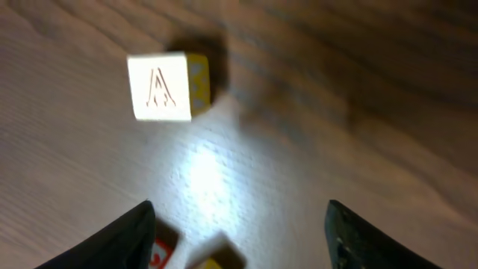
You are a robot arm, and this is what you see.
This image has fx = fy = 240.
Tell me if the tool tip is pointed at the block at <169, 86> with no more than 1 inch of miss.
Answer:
no
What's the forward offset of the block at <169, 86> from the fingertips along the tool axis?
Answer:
Still 3.8 centimeters.
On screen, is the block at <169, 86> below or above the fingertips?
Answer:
The block at <169, 86> appears above the fingertips in the image.
